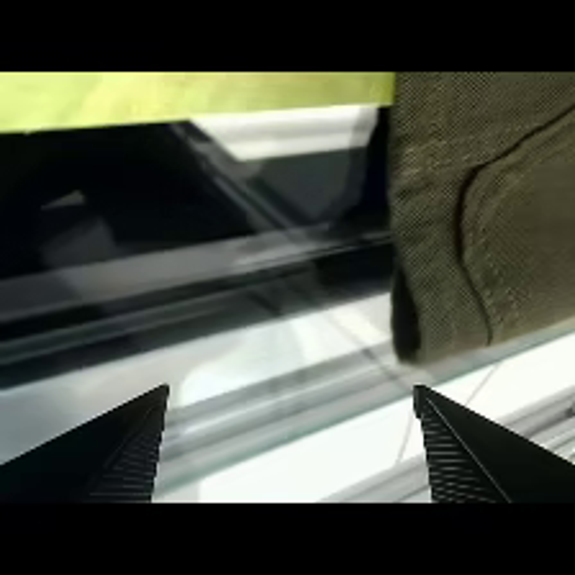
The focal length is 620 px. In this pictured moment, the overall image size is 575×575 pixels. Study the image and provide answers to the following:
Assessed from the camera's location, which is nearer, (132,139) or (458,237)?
(132,139)

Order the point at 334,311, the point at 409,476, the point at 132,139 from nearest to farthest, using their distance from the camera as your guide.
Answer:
the point at 132,139 < the point at 334,311 < the point at 409,476

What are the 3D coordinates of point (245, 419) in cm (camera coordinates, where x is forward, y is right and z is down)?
(22.6, -0.8, 4.5)

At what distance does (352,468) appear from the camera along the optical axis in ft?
0.92

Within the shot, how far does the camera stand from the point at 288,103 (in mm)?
166

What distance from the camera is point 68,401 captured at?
0.18m

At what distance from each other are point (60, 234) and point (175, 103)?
45 mm

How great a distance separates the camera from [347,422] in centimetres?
26.0

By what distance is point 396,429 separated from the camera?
0.928 feet

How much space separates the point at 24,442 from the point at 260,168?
107 millimetres

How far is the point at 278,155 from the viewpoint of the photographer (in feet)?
0.59

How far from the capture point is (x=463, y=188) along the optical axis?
0.713 feet

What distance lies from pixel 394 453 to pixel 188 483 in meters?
0.11

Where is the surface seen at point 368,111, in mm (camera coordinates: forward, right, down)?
(186, 30, -56)

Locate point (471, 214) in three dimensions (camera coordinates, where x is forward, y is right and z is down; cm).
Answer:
(22.4, 7.4, -3.0)

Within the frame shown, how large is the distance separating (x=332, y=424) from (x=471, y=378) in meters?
0.08

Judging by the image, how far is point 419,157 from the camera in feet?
0.66

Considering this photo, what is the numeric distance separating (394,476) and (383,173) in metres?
0.17

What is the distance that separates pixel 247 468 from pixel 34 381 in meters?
0.10

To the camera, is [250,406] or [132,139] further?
[250,406]

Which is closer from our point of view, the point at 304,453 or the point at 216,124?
the point at 216,124

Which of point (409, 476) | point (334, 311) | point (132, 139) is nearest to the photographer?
point (132, 139)

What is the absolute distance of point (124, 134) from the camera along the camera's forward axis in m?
0.15
